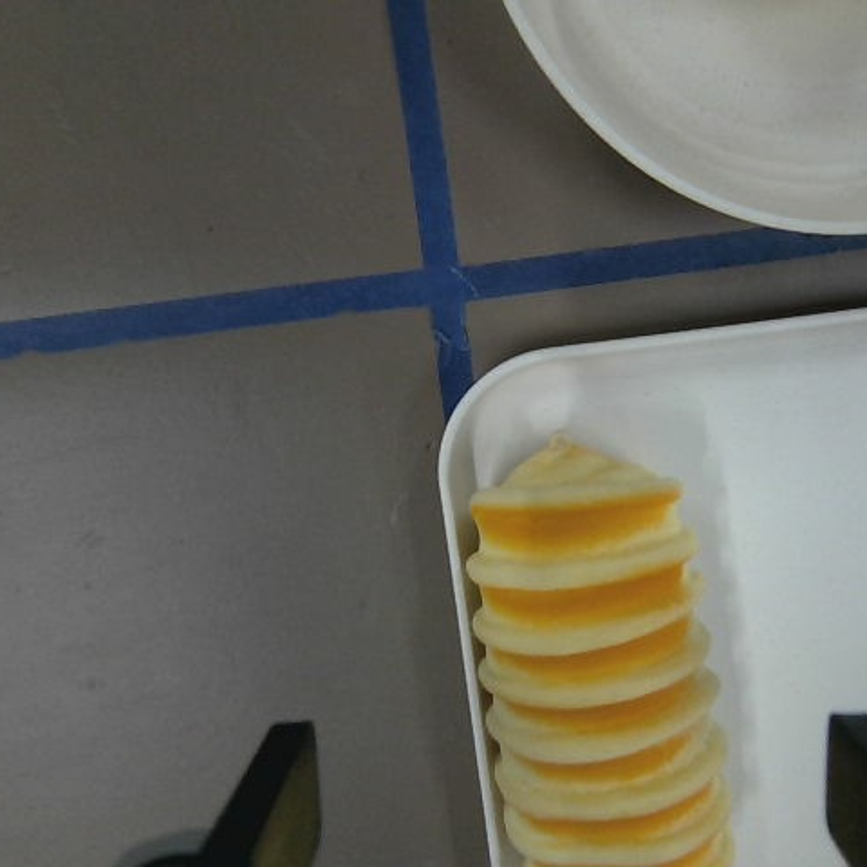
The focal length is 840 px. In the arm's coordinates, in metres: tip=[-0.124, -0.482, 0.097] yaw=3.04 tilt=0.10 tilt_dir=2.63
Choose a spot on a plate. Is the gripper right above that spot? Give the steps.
Plate: pixel (808, 116)
Where the gripper would land: (528, 620)
Offset right in the image ≈ 0.084 m
Offset up in the image ≈ 0.131 m
Image right, in the arm's axes = (cos(yaw), sin(yaw)) = (cos(3.04), sin(3.04)) = (-0.995, 0.101)
Image up, in the arm's axes = (-sin(yaw), cos(yaw)) = (-0.101, -0.995)
Move = offset right × image right + offset up × image up = 0.084 × (-0.995, 0.101) + 0.131 × (-0.101, -0.995) = (-0.097, -0.122) m
Goal = tip + move = (-0.124, -0.482) + (-0.097, -0.122) = (-0.221, -0.604) m
Length of the move = √((-0.097)² + (-0.122)²) = 0.156 m
Lined up (within 0.02 m)? 0.156 ≥ 0.02, so no
